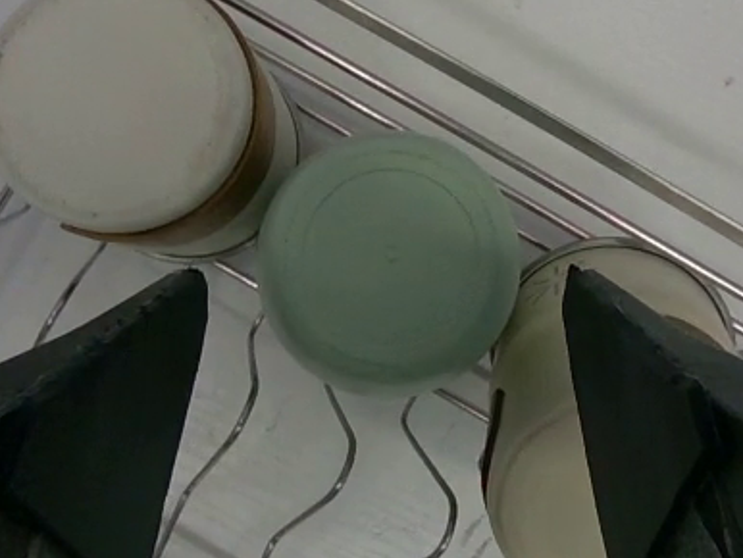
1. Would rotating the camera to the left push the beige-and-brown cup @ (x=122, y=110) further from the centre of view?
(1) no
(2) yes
1
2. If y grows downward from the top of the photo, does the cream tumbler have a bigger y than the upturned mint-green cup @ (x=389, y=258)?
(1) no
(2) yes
2
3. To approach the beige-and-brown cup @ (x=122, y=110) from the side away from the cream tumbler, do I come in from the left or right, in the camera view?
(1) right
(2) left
2
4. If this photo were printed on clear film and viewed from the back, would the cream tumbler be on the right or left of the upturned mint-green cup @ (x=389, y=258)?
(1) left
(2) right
1
